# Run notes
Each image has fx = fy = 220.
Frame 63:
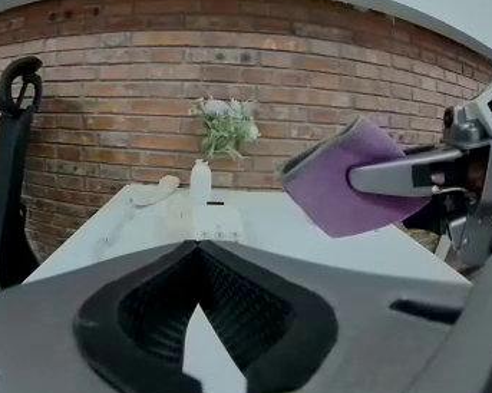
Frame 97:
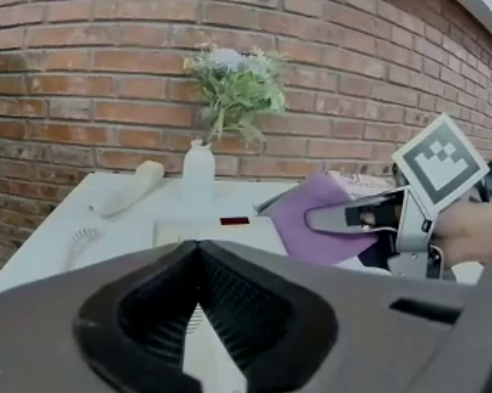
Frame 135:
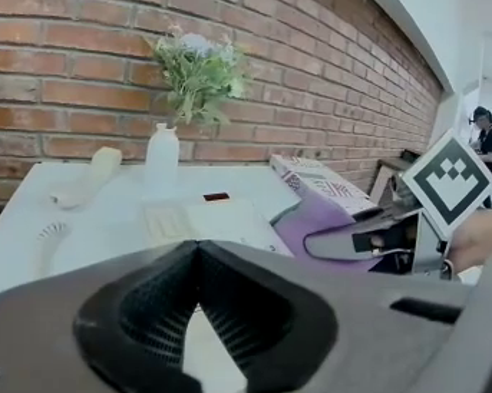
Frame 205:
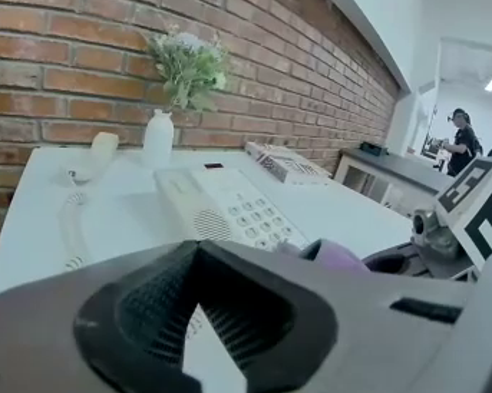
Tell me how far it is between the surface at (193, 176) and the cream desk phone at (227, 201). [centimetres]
6.0 cm
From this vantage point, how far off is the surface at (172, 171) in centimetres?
30.5 cm
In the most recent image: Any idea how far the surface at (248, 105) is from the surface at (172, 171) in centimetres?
48.6 cm
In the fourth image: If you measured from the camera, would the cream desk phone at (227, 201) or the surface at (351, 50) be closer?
the cream desk phone at (227, 201)
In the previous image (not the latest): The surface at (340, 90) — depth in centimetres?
75.7 cm
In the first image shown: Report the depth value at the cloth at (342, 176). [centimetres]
22.6 cm
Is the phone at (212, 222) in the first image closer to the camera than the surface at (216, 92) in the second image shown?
no
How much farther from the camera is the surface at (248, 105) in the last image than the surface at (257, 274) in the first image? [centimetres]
60.3 cm
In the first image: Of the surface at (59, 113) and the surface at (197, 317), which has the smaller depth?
the surface at (197, 317)
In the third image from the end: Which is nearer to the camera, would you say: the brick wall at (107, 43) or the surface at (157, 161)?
the brick wall at (107, 43)
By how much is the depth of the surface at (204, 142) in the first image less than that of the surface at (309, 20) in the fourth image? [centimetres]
9.7 cm
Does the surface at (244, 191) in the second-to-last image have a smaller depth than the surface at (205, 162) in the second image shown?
no
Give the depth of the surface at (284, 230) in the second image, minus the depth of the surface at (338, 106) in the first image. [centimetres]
-41.7 cm
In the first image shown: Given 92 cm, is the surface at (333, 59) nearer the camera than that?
yes
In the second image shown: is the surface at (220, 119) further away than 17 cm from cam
yes
